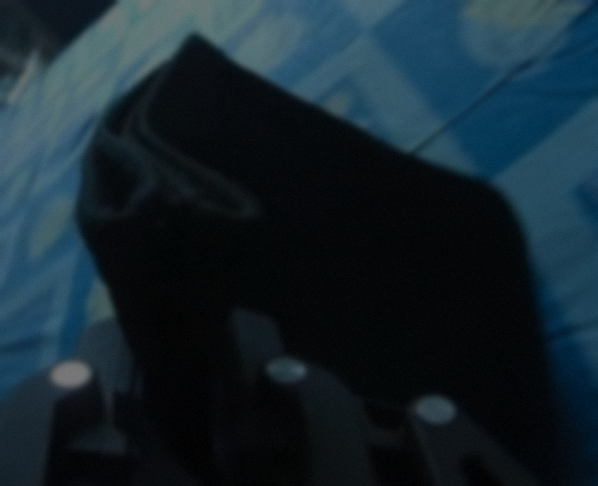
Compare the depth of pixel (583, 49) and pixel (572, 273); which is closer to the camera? pixel (572, 273)
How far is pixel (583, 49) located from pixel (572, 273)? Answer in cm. 17.2
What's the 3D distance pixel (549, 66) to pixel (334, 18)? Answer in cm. 29.1
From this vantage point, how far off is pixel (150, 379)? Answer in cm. 8.8
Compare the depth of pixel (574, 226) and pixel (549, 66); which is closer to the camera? pixel (574, 226)
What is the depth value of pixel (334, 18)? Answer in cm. 52.1
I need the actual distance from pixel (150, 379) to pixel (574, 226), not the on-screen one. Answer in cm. 25.5
